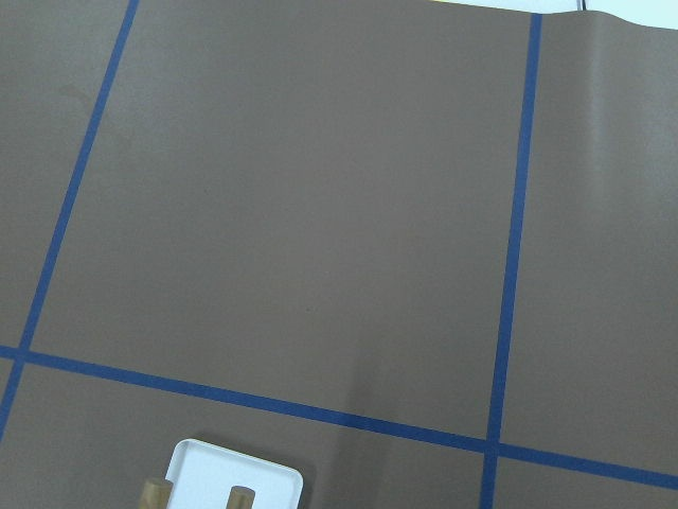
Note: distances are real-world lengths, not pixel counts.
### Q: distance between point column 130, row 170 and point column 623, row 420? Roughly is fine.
469 mm

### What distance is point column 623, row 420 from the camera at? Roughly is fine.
383 mm

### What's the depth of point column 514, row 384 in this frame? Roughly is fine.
394 mm

